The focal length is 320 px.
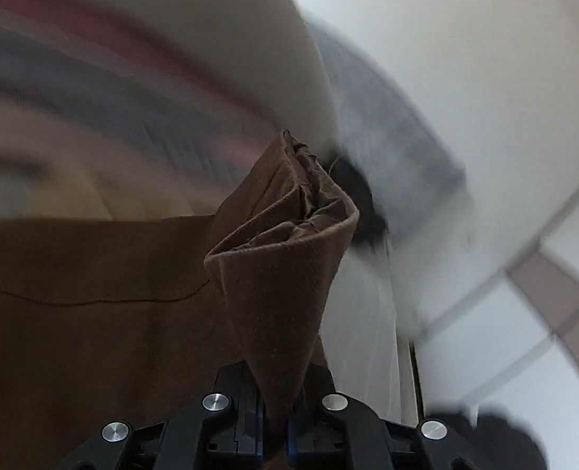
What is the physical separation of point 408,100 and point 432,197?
57.3 centimetres

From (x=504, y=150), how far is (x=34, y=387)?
85.53 inches

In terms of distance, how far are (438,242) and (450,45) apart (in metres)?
1.224

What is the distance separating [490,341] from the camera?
144.0 centimetres

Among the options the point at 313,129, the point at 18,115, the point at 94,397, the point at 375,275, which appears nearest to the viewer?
the point at 94,397

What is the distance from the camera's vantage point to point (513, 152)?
5.269ft

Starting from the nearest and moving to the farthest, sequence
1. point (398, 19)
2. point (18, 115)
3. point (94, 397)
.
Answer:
1. point (94, 397)
2. point (18, 115)
3. point (398, 19)

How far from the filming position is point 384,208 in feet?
5.672

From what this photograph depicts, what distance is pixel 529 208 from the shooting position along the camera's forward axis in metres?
1.657

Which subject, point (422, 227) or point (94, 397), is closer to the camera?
point (94, 397)

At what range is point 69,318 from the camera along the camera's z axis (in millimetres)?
161

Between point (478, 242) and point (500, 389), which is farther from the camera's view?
point (478, 242)

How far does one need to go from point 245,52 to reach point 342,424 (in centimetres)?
53.9

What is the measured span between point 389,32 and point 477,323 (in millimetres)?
1796

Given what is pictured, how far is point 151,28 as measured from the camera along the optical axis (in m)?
0.344

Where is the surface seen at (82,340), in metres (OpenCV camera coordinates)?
(-0.124, 0.062, 0.158)

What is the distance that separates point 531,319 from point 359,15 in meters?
1.945

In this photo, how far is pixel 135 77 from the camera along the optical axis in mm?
373

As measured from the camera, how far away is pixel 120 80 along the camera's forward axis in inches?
14.24

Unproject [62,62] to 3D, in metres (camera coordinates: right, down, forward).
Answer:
(-0.273, -0.222, 0.286)

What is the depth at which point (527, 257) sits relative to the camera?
5.434ft

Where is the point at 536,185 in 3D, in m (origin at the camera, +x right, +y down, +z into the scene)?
(1.574, -0.346, 1.610)
